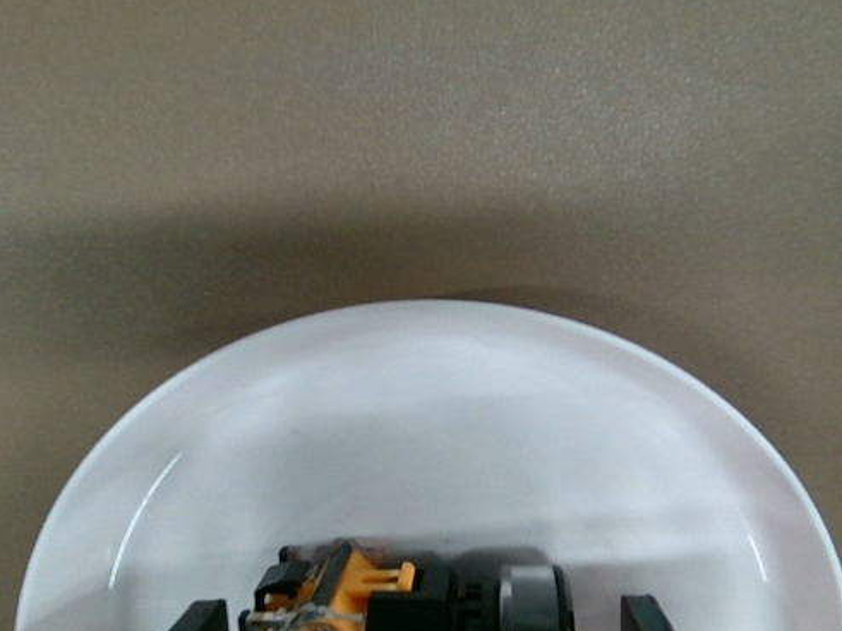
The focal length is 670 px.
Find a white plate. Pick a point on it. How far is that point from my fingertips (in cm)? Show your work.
Where the fingertips would meet: at (424, 609), depth ~ 16.4 cm
White plate: at (443, 426), depth ~ 14.7 cm
Ahead = object depth - fingertip depth = 14.7 - 16.4 = -1.7 cm
Right of the fingertips ~ 0.5 cm
Down from the fingertips ~ -4.7 cm
Total distance = sqrt(ahead**2 + right**2 + down**2) = sqrt((-1.7)**2 + 0.5**2 + (-4.7)**2) = 5.0 cm
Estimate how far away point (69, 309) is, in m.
0.144
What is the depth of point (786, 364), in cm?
15.0
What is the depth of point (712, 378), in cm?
15.1
